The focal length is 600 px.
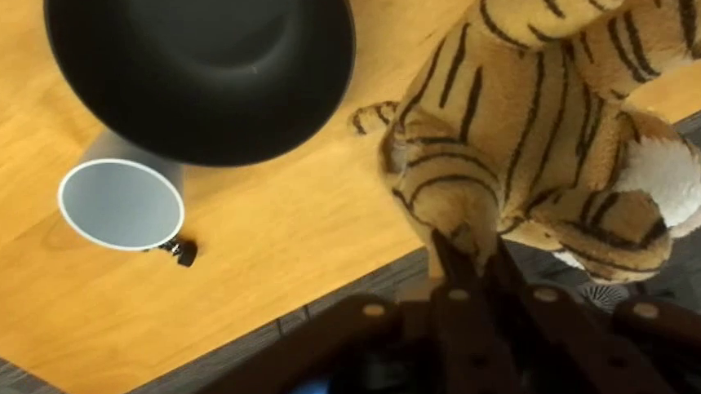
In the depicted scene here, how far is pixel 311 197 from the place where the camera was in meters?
0.510

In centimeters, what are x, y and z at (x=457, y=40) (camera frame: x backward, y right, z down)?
(-17.4, 3.1, -4.5)

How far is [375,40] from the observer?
1.373ft

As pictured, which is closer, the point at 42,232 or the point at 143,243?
the point at 143,243

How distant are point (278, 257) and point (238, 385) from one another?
0.459m

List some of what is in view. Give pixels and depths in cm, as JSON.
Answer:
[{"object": "stuffed animal", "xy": [529, 113], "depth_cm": 16.8}, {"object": "black bowl", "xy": [198, 42], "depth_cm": 40.8}]

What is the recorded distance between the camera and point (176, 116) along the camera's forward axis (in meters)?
0.408

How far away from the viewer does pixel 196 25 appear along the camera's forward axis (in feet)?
1.316

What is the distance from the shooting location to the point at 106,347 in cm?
62.5

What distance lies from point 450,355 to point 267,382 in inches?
1.20

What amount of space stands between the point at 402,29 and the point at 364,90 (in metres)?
0.053

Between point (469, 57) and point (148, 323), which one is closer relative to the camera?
point (469, 57)

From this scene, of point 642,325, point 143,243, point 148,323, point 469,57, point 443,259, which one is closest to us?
point 642,325

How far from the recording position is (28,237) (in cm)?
52.2

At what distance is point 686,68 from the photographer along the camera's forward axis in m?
0.447

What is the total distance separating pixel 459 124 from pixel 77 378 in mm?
632

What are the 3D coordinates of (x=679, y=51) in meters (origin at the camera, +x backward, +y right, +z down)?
(-0.160, 0.088, -0.039)

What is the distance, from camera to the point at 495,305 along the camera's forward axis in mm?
136
